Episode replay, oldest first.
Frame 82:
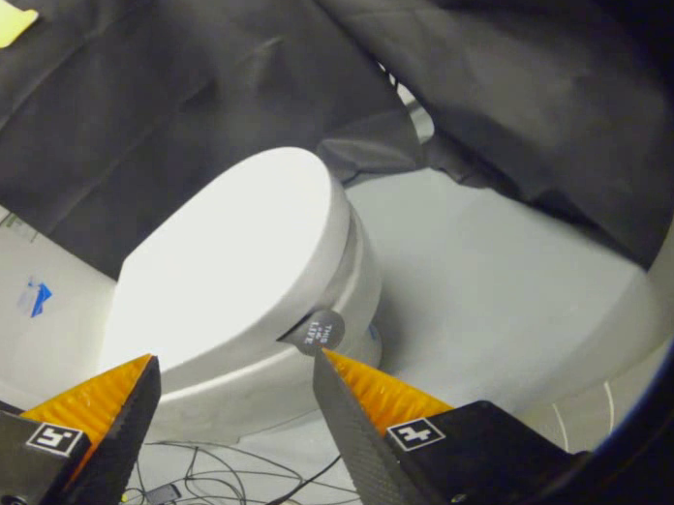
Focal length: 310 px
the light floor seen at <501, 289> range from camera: 58.5 centimeters
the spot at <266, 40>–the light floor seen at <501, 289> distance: 95.1 centimeters
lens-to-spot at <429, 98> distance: 62.8 centimeters
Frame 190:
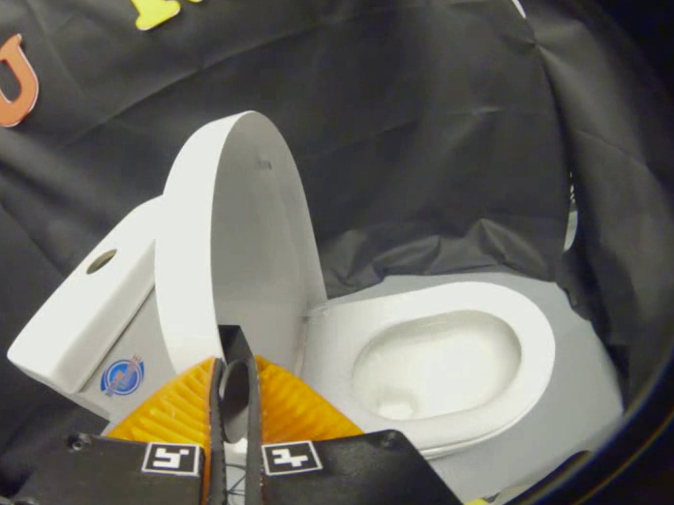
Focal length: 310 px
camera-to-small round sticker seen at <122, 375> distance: 21.5 centimeters
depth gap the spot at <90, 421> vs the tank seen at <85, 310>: 53.2 centimeters
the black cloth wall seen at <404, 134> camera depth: 88.2 centimeters
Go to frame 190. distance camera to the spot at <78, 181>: 73.9 centimeters
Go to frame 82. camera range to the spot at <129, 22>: 49.8 centimeters
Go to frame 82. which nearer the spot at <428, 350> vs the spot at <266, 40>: the spot at <428, 350>
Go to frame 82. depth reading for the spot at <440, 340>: 58.1 centimeters
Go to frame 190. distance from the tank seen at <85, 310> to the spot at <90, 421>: 110.5 centimeters
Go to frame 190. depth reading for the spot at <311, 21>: 59.6 centimeters
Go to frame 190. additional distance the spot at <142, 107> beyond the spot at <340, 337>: 17.7 centimeters
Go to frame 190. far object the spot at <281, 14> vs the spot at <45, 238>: the spot at <45, 238>
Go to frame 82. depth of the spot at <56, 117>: 55.3 centimeters
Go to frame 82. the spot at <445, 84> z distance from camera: 54.8 centimeters
